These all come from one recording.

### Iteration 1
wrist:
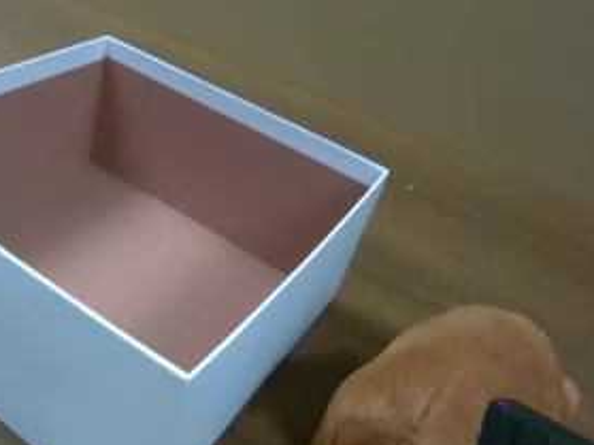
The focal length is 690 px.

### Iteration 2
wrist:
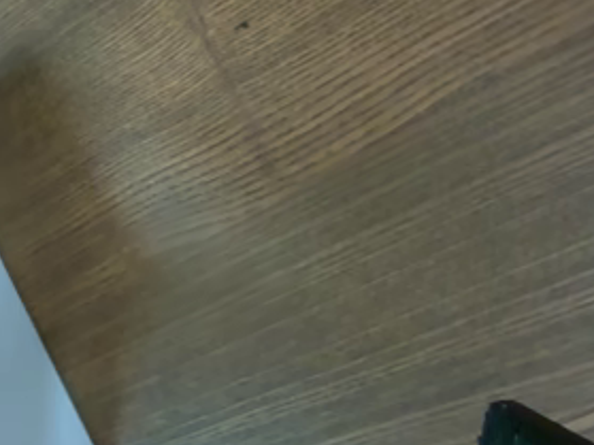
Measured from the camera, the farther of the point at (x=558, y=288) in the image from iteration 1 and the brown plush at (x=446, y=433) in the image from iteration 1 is the point at (x=558, y=288) in the image from iteration 1.
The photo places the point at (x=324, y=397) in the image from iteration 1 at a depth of 14.2 inches.

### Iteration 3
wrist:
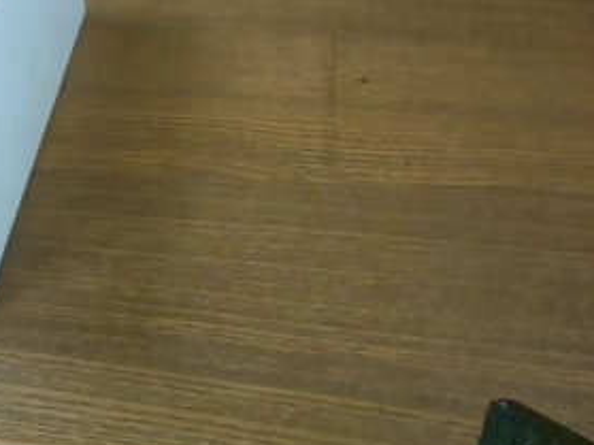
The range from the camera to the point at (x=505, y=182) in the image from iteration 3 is 12.4 inches.
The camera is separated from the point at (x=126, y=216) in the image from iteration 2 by 11.4 inches.
